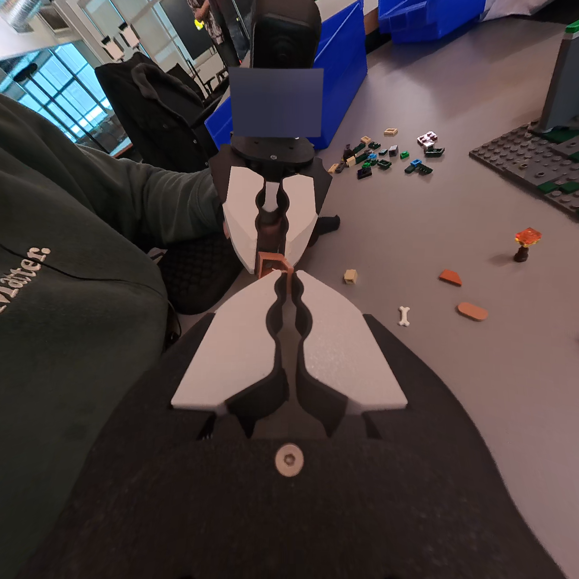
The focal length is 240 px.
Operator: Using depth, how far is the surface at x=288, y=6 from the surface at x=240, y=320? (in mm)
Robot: 194 millimetres
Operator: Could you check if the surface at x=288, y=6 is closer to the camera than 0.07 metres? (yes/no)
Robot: no
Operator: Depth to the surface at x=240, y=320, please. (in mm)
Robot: 92 millimetres
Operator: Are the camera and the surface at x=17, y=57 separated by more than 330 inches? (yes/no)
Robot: no
